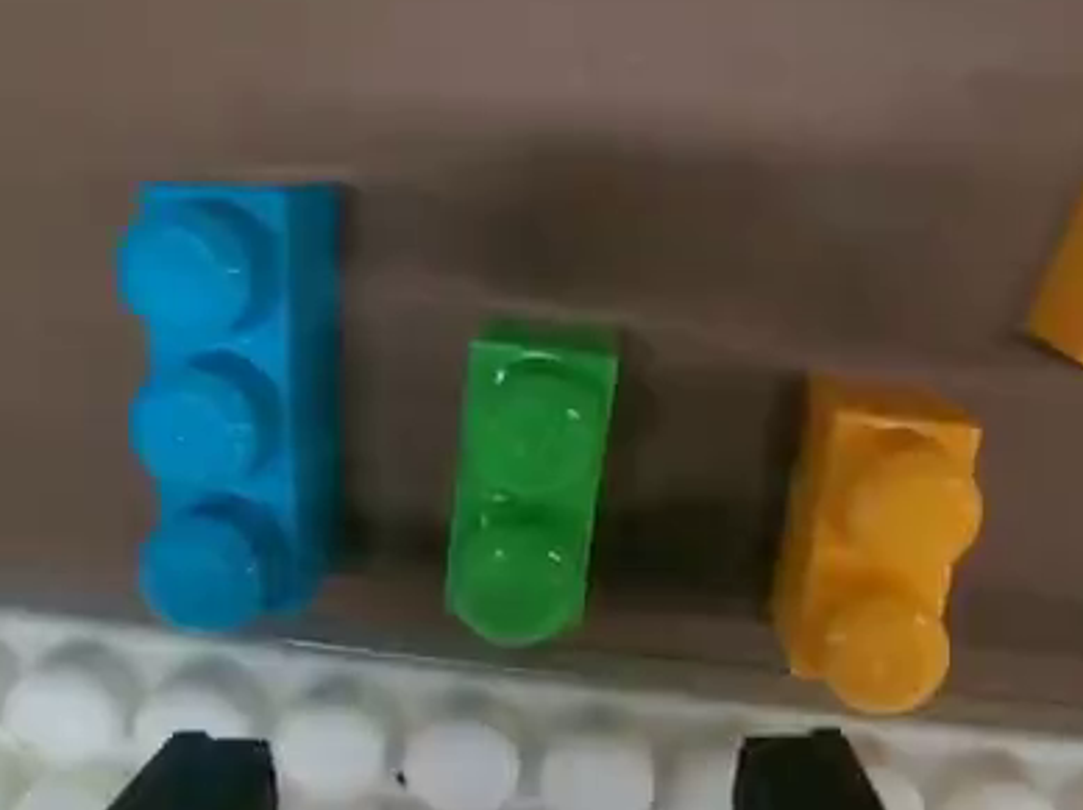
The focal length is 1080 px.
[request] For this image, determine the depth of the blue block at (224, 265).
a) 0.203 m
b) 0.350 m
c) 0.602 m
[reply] a
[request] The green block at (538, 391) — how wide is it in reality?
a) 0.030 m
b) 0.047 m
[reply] a
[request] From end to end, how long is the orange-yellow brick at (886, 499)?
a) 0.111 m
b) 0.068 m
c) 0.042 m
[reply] b
